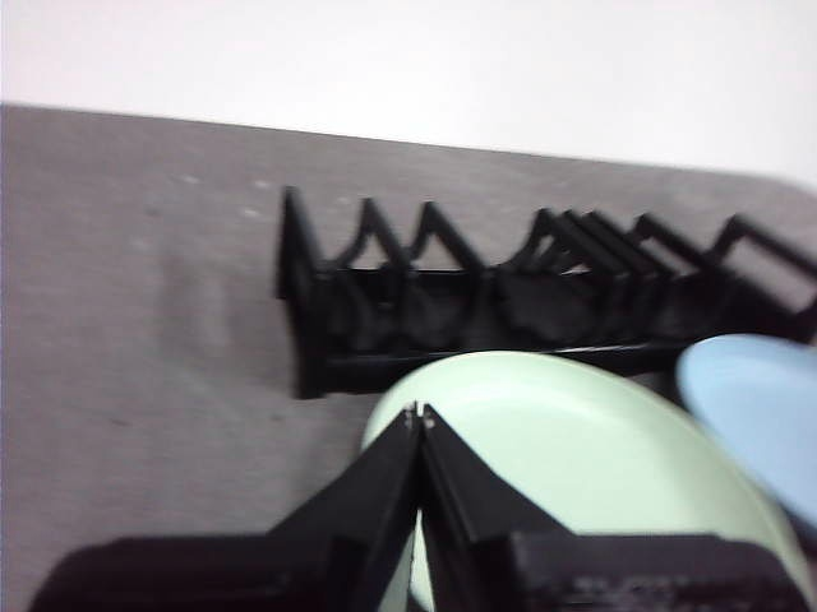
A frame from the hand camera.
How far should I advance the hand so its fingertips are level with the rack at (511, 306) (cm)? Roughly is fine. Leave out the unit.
29
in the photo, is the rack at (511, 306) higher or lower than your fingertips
Higher
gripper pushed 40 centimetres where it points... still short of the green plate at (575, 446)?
No
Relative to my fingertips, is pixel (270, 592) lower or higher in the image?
Lower
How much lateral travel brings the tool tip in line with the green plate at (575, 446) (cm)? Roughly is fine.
9 right
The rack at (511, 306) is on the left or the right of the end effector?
right
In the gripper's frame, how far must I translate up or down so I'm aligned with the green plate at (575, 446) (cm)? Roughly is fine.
12 down
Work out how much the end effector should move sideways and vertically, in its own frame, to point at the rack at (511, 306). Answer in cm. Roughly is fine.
7 right, 8 down
